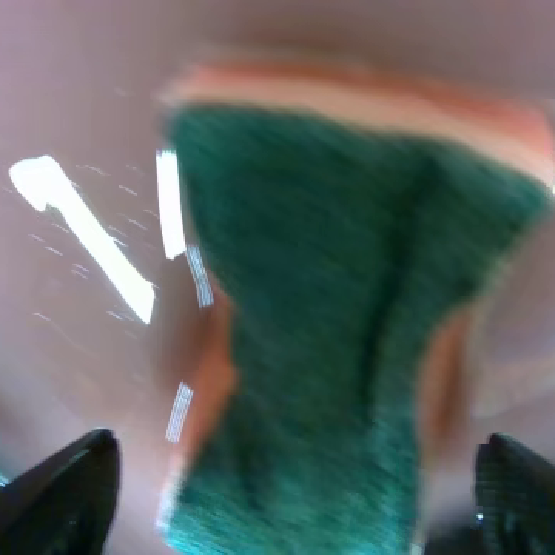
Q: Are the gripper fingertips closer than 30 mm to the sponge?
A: no
